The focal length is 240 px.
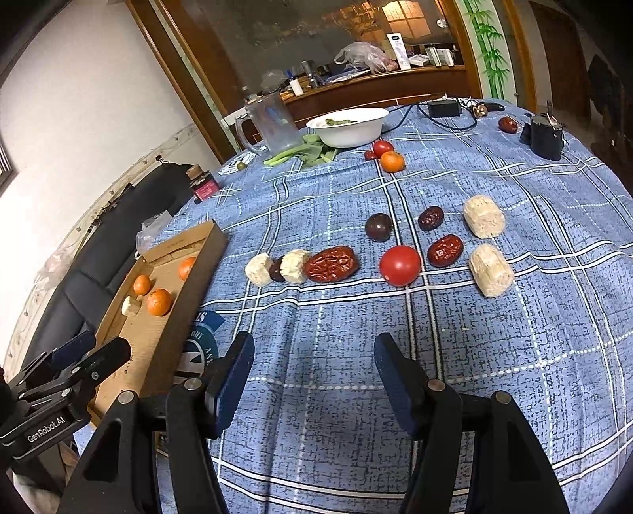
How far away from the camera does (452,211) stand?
208 millimetres

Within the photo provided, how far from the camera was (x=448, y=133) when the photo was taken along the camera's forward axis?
318 millimetres

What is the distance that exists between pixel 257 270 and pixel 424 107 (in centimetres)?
55.4

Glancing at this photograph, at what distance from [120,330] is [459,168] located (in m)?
0.552

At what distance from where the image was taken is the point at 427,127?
0.355 m

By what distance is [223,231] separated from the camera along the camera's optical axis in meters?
0.356

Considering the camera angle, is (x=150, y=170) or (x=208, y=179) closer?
(x=208, y=179)

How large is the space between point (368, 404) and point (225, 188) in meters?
0.507

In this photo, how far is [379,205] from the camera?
0.824 ft

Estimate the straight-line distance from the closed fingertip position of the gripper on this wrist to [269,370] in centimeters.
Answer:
6.0

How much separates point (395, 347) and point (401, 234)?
145mm

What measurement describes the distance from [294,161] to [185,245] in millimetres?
260

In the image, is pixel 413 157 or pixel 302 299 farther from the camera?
pixel 413 157

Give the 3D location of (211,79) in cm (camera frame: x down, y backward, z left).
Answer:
(-106.2, -92.9, 55.6)

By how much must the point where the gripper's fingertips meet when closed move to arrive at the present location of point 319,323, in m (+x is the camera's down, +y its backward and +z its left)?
(0.002, -0.056, -0.004)

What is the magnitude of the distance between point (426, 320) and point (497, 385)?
0.068 metres

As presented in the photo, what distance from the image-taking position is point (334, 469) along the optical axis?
0.352 feet

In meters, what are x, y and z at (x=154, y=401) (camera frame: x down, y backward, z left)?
(0.046, -0.065, 0.057)

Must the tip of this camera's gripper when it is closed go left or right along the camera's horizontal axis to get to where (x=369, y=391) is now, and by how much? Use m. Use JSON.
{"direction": "right", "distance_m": 0.034}

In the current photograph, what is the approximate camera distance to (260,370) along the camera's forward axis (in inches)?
6.61

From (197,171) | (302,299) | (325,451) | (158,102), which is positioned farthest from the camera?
(158,102)

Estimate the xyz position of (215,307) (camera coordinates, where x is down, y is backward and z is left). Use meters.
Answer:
(0.036, -0.243, 0.104)

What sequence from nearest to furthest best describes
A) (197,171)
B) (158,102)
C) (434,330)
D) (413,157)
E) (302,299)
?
(434,330), (302,299), (413,157), (197,171), (158,102)

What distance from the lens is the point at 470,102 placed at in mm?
377

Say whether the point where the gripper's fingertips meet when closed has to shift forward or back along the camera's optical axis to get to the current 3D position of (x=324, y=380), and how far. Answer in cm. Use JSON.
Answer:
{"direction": "forward", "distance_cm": 2.2}

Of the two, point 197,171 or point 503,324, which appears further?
point 197,171

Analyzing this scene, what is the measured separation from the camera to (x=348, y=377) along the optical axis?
0.482 ft
